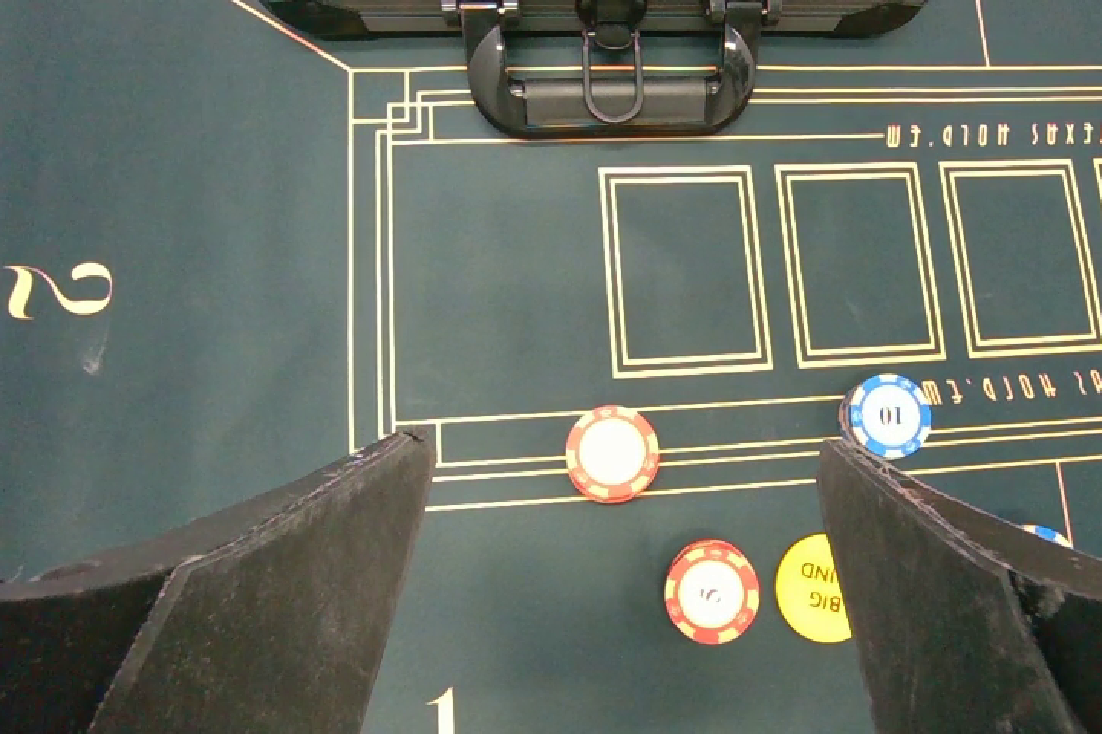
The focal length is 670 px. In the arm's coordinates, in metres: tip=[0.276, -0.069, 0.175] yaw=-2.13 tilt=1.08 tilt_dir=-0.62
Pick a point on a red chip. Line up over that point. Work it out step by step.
Red chip: at (614, 453)
Going straight down, the gripper lands at: (598, 474)
Error right in the image ≈ 0.007 m
Error up in the image ≈ 0.009 m
Image right, in the arm's axes = (cos(yaw), sin(yaw)) = (cos(-2.13), sin(-2.13)) = (-0.531, -0.848)
Image up, in the arm's axes = (-sin(yaw), cos(yaw)) = (0.848, -0.531)
Move = error right × image right + error up × image up = 0.007 × (-0.531, -0.848) + 0.009 × (0.848, -0.531) = (0.004, -0.011) m
New position = tip + move = (0.276, -0.069) + (0.004, -0.011) = (0.280, -0.080) m
Length of the move = √(0.004² + (-0.011)²) = 0.012 m
Lined up before moving (within 0.02 m)? 0.012 < 0.02, so yes
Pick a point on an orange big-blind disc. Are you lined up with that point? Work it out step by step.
Orange big-blind disc: at (805, 589)
Going straight down, the gripper lands at: (598, 474)
Error right in the image ≈ 0.099 m
Error up in the image ≈ -0.050 m
Image right, in the arm's axes = (cos(yaw), sin(yaw)) = (cos(-2.13), sin(-2.13)) = (-0.531, -0.848)
Image up, in the arm's axes = (-sin(yaw), cos(yaw)) = (0.848, -0.531)
Move = error right × image right + error up × image up = 0.099 × (-0.531, -0.848) + (-0.050) × (0.848, -0.531) = (-0.095, -0.057) m
New position = tip + move = (0.276, -0.069) + (-0.095, -0.057) = (0.181, -0.126) m
Length of the move = √((-0.095)² + (-0.057)²) = 0.111 m
Lined up (within 0.02 m)? 0.111 ≥ 0.02, so no
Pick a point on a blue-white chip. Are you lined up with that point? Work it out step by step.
Blue-white chip: at (888, 415)
Going straight down, the gripper lands at: (598, 474)
Error right in the image ≈ 0.137 m
Error up in the image ≈ 0.030 m
Image right, in the arm's axes = (cos(yaw), sin(yaw)) = (cos(-2.13), sin(-2.13)) = (-0.531, -0.848)
Image up, in the arm's axes = (-sin(yaw), cos(yaw)) = (0.848, -0.531)
Move = error right × image right + error up × image up = 0.137 × (-0.531, -0.848) + 0.030 × (0.848, -0.531) = (-0.047, -0.132) m
New position = tip + move = (0.276, -0.069) + (-0.047, -0.132) = (0.229, -0.201) m
Length of the move = √((-0.047)² + (-0.132)²) = 0.140 m
Lined up (within 0.02 m)? 0.140 ≥ 0.02, so no
